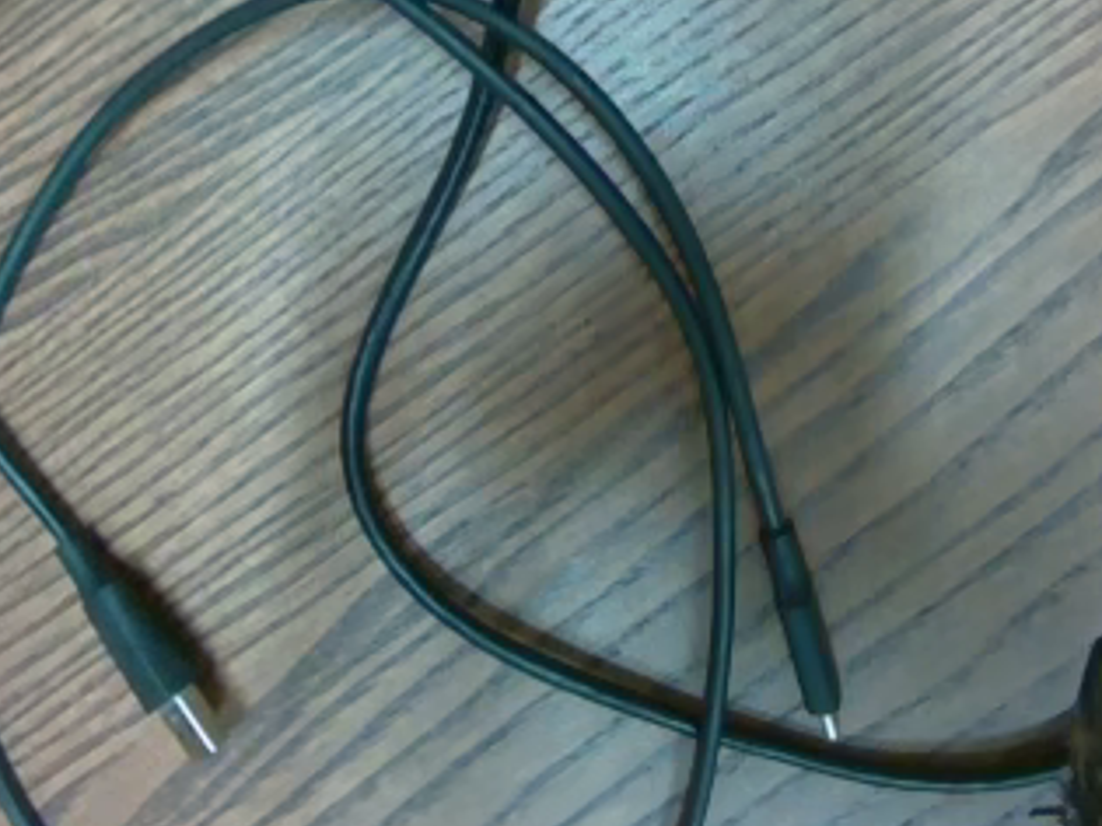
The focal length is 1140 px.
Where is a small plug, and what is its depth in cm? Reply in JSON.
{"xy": [785, 551], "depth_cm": 20.4}
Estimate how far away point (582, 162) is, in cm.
20.2
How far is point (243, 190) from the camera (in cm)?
21.7
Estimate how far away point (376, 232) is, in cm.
21.4
